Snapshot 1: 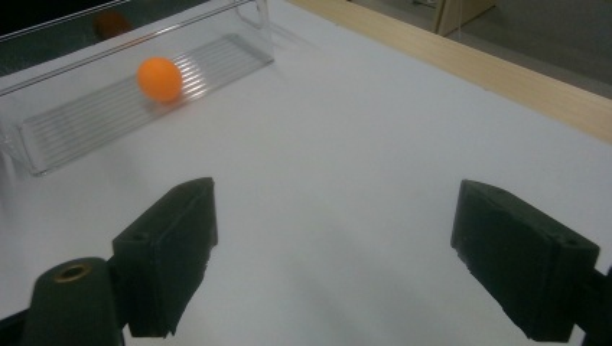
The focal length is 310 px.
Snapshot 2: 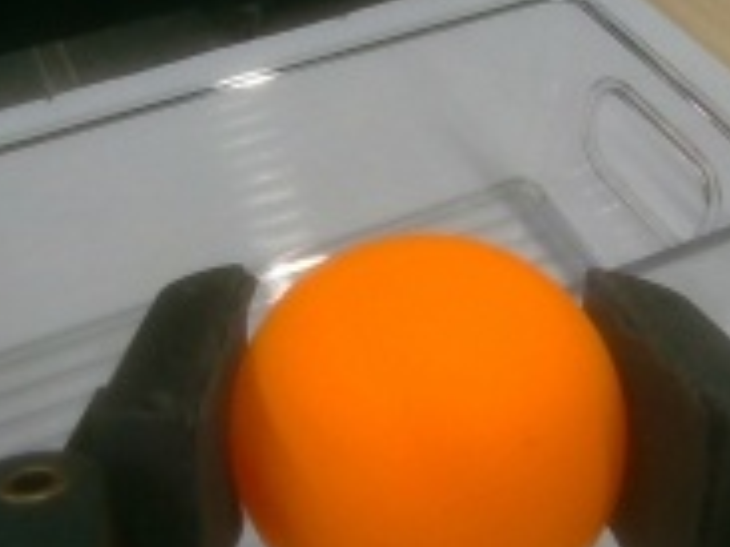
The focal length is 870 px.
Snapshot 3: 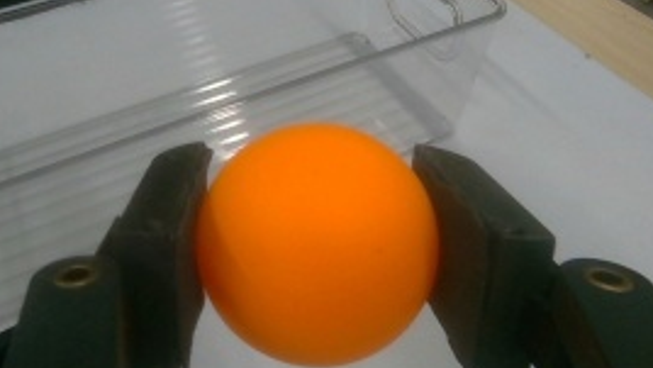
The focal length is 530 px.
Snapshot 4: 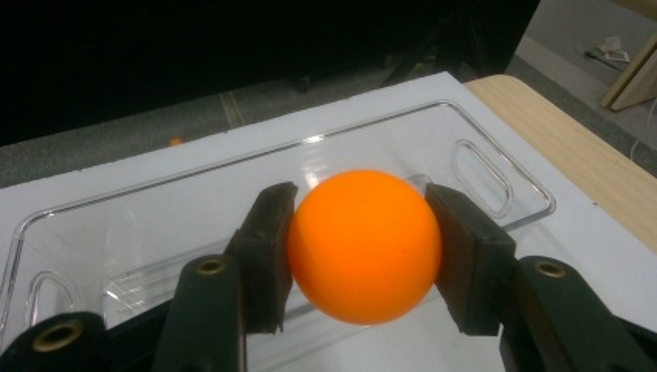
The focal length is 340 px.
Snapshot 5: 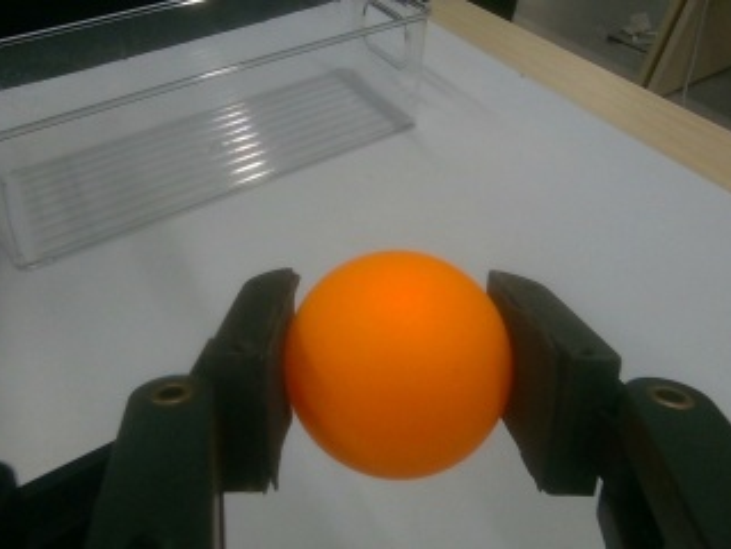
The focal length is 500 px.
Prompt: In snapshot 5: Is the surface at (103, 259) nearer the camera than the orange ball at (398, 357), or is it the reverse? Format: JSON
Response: {"answer": "orange ball at (398, 357)"}

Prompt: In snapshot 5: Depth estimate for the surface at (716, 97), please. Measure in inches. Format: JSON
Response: {"answer_in": 62.5}

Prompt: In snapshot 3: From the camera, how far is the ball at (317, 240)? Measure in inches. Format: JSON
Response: {"answer_in": 2.6}

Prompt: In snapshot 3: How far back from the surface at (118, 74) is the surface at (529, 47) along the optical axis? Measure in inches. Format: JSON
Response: {"answer_in": 2.8}

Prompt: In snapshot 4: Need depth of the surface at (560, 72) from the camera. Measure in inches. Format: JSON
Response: {"answer_in": 59.7}

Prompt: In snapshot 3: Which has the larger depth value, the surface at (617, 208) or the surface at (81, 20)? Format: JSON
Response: {"answer": "surface at (617, 208)"}

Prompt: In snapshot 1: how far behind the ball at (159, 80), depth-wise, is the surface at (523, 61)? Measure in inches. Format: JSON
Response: {"answer_in": 45.7}

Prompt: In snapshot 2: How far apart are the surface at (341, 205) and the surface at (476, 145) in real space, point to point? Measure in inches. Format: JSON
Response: {"answer_in": 1.9}

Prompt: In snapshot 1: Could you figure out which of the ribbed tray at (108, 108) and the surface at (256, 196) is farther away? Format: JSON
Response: {"answer": "ribbed tray at (108, 108)"}

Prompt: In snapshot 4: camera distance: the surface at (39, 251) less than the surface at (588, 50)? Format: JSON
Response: {"answer": true}

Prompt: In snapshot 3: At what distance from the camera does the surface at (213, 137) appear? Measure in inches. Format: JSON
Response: {"answer_in": 7.4}

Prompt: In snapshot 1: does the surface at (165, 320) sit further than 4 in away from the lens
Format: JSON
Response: {"answer": false}

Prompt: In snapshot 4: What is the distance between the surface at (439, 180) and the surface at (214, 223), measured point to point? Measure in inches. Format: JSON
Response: {"answer_in": 6.7}

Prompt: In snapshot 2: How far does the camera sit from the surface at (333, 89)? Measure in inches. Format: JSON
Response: {"answer_in": 9.4}

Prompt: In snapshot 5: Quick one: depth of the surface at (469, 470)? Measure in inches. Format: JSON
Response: {"answer_in": 7.4}

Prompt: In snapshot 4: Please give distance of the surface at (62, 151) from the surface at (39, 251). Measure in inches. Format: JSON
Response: {"answer_in": 51.1}

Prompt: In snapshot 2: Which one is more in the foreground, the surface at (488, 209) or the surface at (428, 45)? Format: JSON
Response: {"answer": "surface at (428, 45)"}

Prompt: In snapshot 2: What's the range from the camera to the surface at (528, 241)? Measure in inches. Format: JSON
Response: {"answer_in": 11.1}

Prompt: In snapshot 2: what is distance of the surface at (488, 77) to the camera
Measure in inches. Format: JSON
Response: {"answer_in": 10.3}

